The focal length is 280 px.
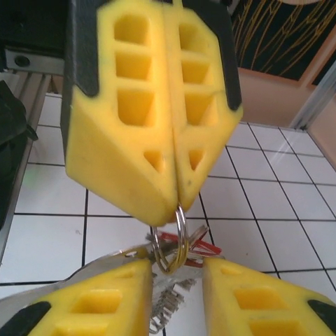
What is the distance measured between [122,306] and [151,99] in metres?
0.053

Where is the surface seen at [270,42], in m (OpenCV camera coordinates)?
(0.249, -0.304, 0.666)

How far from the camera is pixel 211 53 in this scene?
8.7cm

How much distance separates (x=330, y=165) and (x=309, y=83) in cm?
24.0

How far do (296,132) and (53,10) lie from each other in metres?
0.793

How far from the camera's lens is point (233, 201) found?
523 millimetres

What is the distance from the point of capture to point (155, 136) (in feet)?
0.235

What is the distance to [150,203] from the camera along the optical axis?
7.4 cm

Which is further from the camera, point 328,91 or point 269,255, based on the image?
point 328,91

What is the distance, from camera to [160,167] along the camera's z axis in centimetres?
7.2

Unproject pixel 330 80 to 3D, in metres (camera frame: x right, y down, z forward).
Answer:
(0.445, -0.239, 0.750)

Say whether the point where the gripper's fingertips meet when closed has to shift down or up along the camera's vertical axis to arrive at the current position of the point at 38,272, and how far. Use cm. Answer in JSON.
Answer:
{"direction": "down", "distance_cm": 9.6}

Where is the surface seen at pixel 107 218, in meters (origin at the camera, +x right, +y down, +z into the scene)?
(-0.092, 0.078, 0.425)

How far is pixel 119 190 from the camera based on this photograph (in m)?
0.078

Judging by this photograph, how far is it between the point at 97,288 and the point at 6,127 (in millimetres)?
334

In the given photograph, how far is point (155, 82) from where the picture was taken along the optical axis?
0.248ft

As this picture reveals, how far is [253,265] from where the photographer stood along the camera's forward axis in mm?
439

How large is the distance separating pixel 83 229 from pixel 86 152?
0.356 metres

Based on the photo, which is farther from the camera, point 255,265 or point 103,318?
point 255,265

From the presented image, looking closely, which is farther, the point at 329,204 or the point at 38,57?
the point at 329,204

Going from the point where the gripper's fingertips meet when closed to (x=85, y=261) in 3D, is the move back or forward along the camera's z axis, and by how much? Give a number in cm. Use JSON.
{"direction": "forward", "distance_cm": 27.8}

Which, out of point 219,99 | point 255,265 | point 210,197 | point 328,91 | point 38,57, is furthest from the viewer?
point 328,91

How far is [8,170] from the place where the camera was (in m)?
0.406

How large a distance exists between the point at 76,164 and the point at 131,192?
1.9cm

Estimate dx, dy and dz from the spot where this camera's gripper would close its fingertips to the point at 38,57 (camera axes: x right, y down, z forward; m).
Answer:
(-0.058, -0.082, 0.025)

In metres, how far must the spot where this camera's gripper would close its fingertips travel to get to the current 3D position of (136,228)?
0.344

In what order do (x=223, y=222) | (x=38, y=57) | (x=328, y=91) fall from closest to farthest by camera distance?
(x=38, y=57) → (x=223, y=222) → (x=328, y=91)
